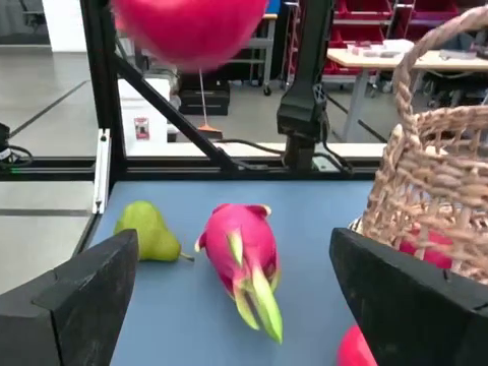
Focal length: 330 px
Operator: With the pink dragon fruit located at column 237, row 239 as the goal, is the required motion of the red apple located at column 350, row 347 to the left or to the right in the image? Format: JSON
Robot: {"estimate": "left"}
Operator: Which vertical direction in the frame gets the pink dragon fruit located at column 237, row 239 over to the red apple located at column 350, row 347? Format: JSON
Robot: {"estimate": "down"}
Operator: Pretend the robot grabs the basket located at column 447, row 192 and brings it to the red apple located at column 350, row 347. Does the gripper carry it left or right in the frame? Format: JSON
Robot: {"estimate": "left"}
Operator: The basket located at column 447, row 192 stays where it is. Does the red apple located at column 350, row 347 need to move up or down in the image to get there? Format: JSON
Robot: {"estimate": "up"}
